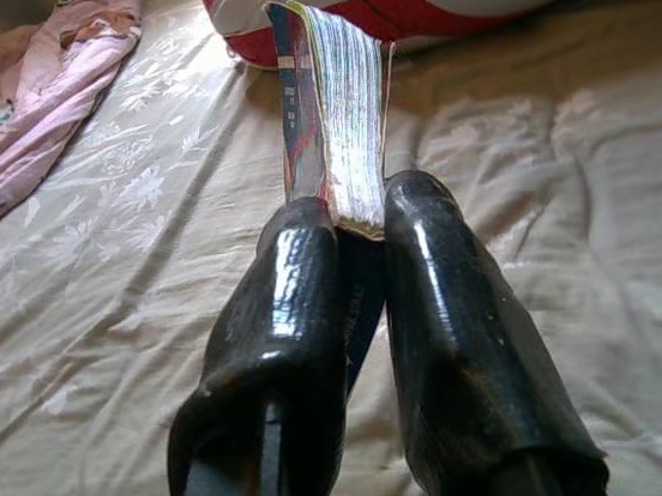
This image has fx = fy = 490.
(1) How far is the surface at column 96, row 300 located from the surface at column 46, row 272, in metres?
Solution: The direct distance between the surface at column 96, row 300 and the surface at column 46, row 272 works out to 0.121 m.
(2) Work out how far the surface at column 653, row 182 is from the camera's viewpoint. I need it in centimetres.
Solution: Along the camera's viewing axis, the surface at column 653, row 182 is 38.0 cm out.
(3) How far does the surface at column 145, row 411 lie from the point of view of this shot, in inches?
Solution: In this image, the depth of the surface at column 145, row 411 is roughly 15.7 in.
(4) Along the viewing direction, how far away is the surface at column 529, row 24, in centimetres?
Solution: The z-distance from the camera to the surface at column 529, row 24 is 57.5 cm.
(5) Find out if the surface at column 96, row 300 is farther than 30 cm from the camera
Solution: yep
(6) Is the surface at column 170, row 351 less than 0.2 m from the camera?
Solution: nope
